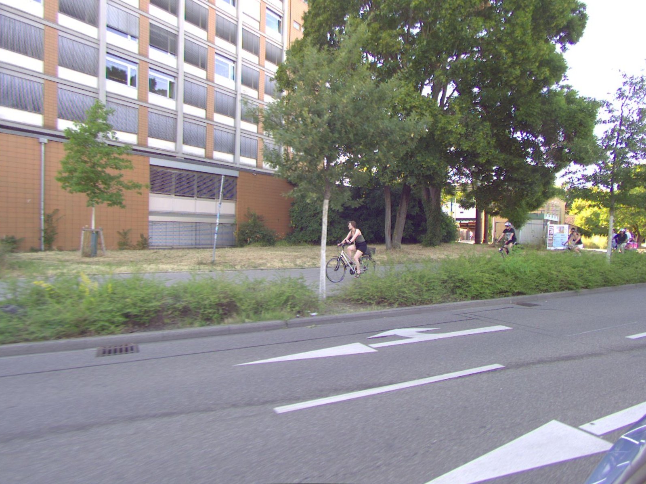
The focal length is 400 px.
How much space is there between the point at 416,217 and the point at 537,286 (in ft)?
70.8

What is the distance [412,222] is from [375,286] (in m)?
22.3

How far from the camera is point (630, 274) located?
12.6 meters

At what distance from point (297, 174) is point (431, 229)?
1994 cm

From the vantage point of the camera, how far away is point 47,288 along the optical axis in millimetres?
6352

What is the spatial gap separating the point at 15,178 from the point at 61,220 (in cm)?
235

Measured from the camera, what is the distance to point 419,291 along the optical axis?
28.9 ft

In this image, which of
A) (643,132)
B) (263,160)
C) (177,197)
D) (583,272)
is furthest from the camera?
(177,197)

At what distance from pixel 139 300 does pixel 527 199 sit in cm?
2202

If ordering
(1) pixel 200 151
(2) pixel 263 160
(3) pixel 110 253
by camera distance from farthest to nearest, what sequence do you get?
(1) pixel 200 151 → (3) pixel 110 253 → (2) pixel 263 160

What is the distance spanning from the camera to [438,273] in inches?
358

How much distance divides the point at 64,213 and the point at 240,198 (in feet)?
32.8

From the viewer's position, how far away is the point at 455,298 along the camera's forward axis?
9.35 metres

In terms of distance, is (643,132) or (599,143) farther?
(599,143)

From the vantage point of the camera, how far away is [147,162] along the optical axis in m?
20.7

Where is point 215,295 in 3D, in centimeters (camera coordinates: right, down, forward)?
(-176, 83, 651)

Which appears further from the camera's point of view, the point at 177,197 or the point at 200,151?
the point at 200,151

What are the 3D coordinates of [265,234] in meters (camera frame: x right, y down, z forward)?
(-3.57, -0.44, 24.68)

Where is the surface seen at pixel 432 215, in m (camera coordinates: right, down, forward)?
(7.08, -1.68, 26.25)

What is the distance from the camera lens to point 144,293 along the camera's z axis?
20.5 ft

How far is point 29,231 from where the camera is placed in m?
16.8

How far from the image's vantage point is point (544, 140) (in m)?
18.7

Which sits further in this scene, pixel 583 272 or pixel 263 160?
pixel 583 272
